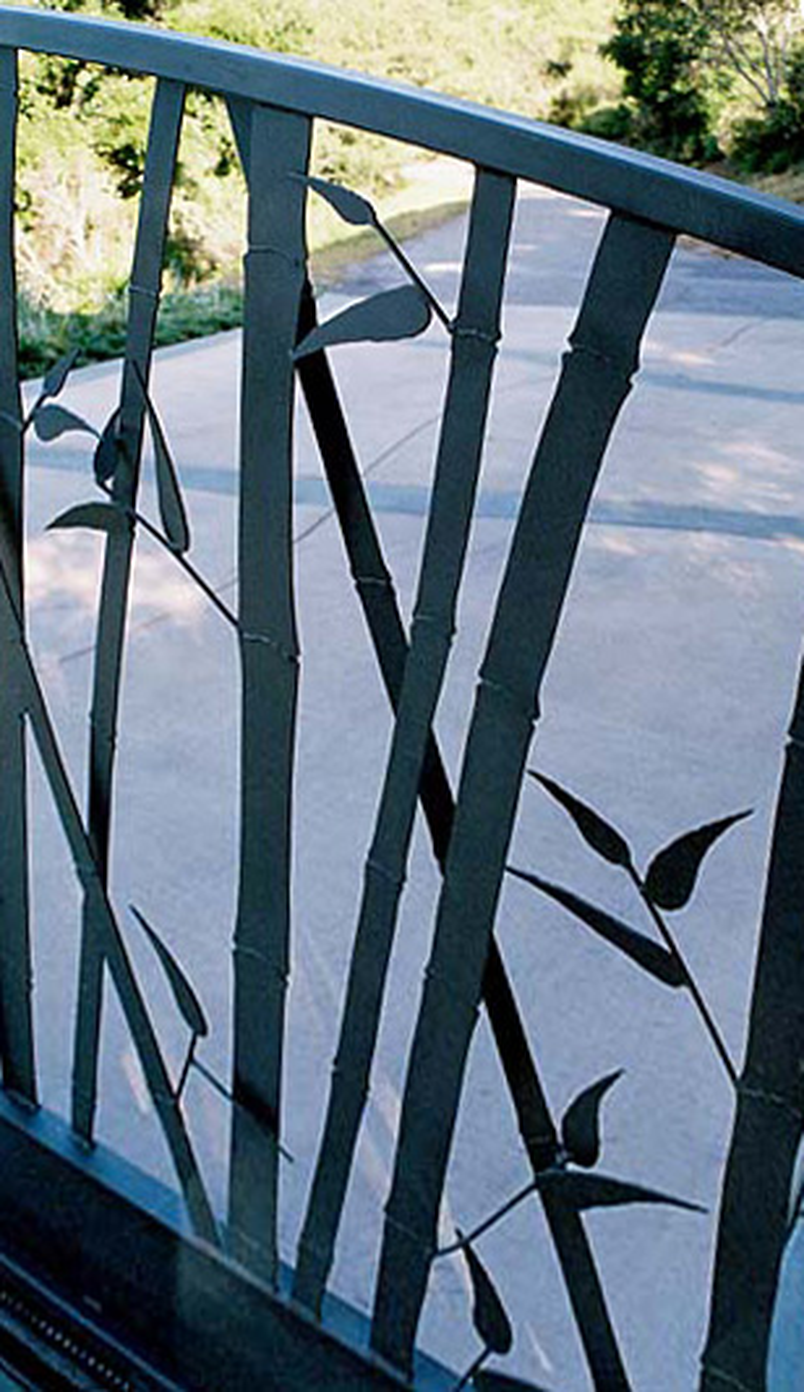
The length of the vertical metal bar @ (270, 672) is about 4 feet.
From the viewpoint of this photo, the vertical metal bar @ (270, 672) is 6 feet away.
